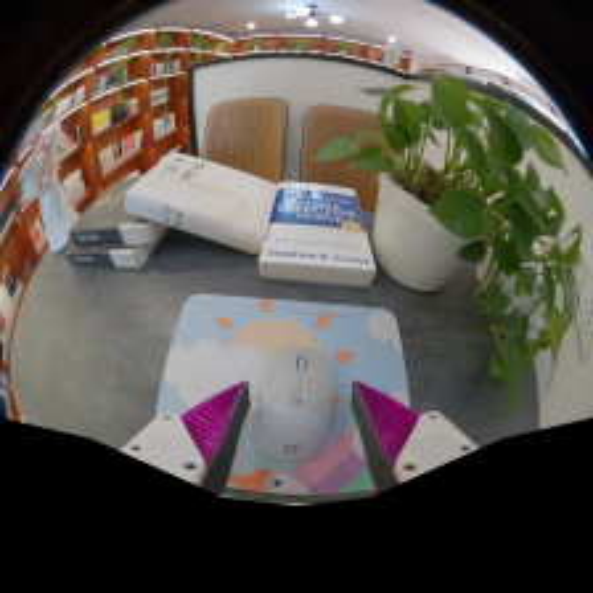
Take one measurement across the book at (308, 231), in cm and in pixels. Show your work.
True size ≈ 13.4 cm
Edge pixels: (268, 228), (365, 237)
Apparent size = √((365 − 268)² + (237 − 228)²) = 97 px
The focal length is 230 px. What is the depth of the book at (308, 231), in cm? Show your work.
Depth = focal length × true size / apparent size = 230 × 13.4 / 97 = 31.8 cm
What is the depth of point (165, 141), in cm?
201.0
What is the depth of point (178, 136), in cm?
217.6
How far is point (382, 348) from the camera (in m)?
0.24
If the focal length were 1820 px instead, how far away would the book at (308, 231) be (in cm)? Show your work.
Depth = focal length × true size / apparent size = 1820 × 13.4 / 97 = 251.4 cm
